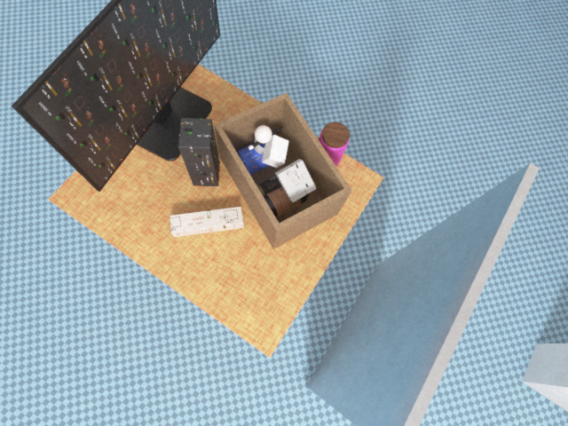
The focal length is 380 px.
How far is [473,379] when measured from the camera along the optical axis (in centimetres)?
159.7

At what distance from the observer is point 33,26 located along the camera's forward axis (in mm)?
2027

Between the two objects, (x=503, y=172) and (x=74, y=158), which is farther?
(x=503, y=172)

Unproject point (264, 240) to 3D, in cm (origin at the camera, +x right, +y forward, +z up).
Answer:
(-5.0, 100.0, -7.1)

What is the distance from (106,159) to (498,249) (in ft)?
2.791

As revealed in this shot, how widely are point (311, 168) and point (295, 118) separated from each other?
140mm

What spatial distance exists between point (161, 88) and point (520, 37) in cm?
223.4

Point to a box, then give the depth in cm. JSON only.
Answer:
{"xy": [206, 221], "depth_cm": 96.4}

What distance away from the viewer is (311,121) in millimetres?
1955

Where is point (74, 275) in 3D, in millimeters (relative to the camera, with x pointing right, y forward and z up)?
(-886, 1623, -265)

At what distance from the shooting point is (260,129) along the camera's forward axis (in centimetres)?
92.8

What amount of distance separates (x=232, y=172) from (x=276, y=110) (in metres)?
0.194

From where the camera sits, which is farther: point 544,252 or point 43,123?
point 544,252

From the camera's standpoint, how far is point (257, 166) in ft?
3.315

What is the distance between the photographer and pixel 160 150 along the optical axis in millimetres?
1053

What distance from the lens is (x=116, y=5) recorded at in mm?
698

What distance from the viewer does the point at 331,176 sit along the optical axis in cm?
91.3

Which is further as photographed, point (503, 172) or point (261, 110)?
point (503, 172)
